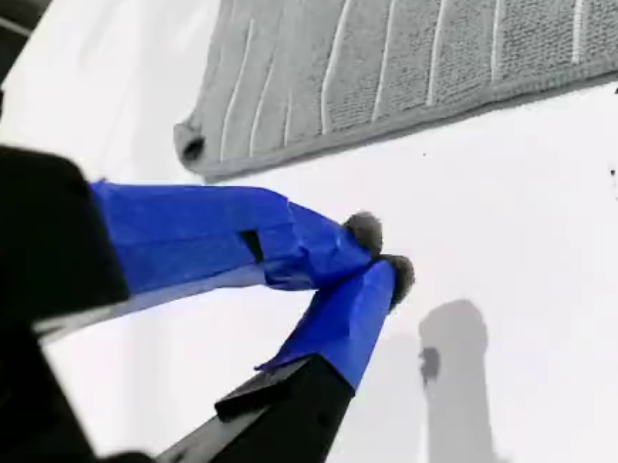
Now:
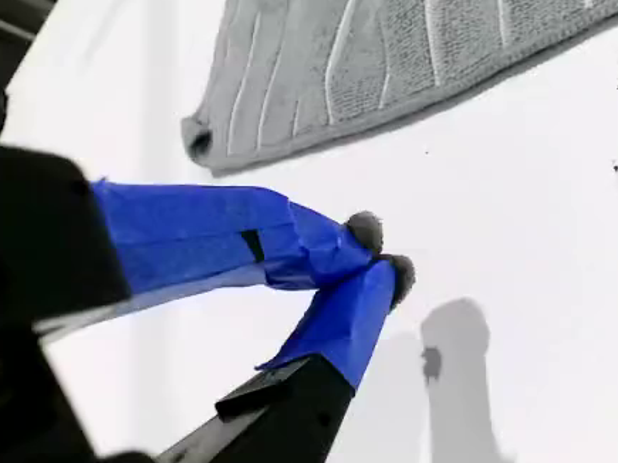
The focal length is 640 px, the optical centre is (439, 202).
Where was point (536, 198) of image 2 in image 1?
[533, 201]
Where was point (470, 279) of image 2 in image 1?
[468, 281]
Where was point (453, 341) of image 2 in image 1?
[452, 341]
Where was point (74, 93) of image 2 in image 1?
[72, 91]
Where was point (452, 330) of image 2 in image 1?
[451, 330]
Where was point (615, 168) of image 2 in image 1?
[612, 172]
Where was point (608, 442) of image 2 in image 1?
[604, 444]
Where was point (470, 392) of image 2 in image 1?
[468, 394]
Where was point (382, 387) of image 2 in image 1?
[380, 387]
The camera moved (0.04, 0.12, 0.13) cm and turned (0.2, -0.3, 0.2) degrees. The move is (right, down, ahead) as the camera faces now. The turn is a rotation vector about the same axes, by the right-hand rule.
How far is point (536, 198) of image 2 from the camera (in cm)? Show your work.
Match in image 1: (533, 201)
Lens distortion: small
Without the rotation = (533, 201) rotated by (-0.2, 0.3, -0.2) degrees = (536, 203)
Disparity in y = 203 - 198 = 5 px, too small to triangulate
Depth by eye: about 13.7 cm
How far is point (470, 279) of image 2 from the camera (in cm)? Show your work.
Match in image 1: (468, 281)
Lens distortion: small
Without the rotation = (468, 281) rotated by (-0.2, 0.3, -0.2) degrees = (472, 283)
Disparity in y = 283 - 279 = 4 px, too small to triangulate
Depth by eye: about 14.3 cm
